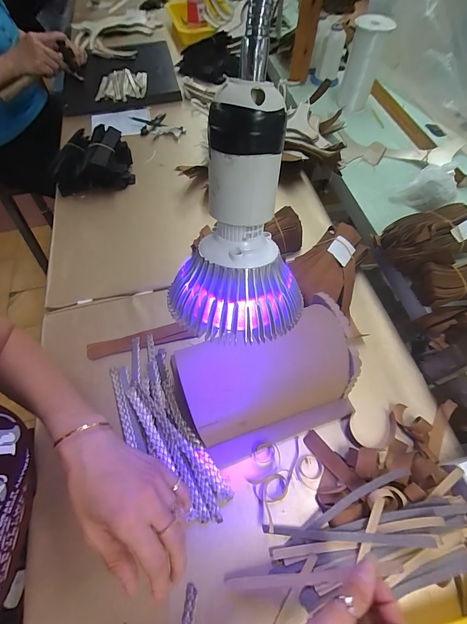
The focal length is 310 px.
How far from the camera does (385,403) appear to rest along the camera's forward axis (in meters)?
0.416

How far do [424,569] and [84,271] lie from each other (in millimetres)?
615

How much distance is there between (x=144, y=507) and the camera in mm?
239

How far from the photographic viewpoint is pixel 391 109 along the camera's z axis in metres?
0.659

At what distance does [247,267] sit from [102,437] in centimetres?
22.5

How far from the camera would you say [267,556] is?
0.332 metres

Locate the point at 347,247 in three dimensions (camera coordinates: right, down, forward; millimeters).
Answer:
(173, -98, 467)

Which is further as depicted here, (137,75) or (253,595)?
(137,75)

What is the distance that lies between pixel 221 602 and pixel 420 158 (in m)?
0.760

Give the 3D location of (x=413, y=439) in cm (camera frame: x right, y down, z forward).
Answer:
(22.7, 16.0, 38.6)

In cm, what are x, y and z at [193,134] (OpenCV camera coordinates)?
(-8.6, -38.3, 66.3)

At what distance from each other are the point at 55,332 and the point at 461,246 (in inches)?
25.05

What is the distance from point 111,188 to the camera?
0.623 meters

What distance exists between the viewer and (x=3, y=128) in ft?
2.783

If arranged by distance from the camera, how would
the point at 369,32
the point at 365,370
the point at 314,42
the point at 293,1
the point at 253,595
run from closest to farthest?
the point at 253,595 → the point at 365,370 → the point at 369,32 → the point at 314,42 → the point at 293,1

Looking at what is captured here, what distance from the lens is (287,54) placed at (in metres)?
0.744

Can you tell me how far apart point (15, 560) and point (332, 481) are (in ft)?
1.181

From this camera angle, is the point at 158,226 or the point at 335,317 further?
the point at 158,226

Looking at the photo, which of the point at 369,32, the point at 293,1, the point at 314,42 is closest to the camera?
the point at 369,32

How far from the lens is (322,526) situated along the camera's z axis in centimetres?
34.0

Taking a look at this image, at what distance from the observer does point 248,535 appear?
0.345m

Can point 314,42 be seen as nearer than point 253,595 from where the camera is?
No

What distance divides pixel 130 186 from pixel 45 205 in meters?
0.816
